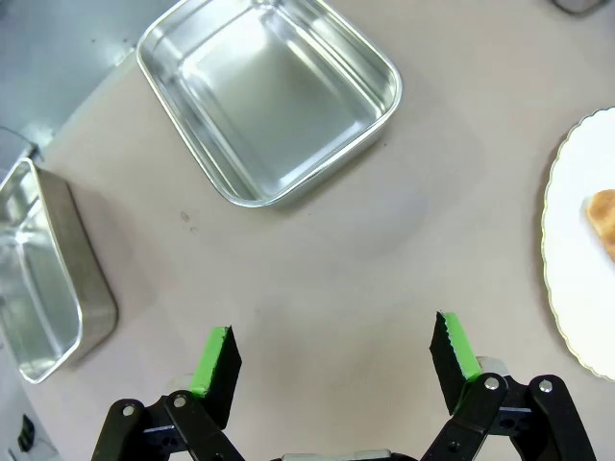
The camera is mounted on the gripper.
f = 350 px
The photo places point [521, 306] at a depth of 21.2 centimetres.
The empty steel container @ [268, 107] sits 25.2 centimetres from the camera.
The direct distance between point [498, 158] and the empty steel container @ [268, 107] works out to 17.5 centimetres.
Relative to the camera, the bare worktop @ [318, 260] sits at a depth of 24.0 centimetres.
